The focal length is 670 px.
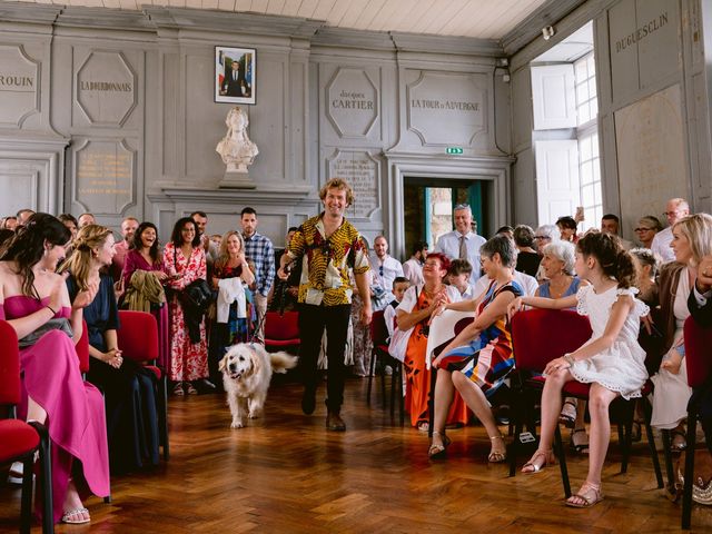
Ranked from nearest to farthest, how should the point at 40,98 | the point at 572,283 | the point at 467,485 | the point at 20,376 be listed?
the point at 20,376 → the point at 467,485 → the point at 572,283 → the point at 40,98

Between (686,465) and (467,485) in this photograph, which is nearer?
(686,465)

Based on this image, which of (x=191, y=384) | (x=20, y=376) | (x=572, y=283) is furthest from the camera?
(x=191, y=384)

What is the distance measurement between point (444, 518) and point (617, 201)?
566 centimetres

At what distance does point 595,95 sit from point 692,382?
6818 millimetres

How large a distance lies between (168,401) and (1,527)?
3.11 metres

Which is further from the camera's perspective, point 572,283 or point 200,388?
point 200,388

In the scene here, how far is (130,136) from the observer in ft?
26.9

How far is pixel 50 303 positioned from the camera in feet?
8.14

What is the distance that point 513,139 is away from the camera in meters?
9.34

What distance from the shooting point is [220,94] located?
8.28 meters

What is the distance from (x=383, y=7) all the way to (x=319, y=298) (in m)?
5.39

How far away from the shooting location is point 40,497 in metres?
2.41

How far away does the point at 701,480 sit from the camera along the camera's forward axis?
8.30 feet

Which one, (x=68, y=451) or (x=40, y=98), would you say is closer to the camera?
(x=68, y=451)

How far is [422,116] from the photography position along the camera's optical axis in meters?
9.09

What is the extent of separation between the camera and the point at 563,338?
3.05m

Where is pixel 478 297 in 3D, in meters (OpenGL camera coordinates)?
(0.69, -0.17, -3.74)

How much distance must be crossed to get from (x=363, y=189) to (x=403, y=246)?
36.4 inches

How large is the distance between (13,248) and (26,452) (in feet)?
2.84

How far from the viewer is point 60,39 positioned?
26.6 feet

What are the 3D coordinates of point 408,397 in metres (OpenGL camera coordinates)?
(0.37, -0.91, -4.69)

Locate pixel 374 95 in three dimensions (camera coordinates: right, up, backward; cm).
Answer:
(25, 230, -898)
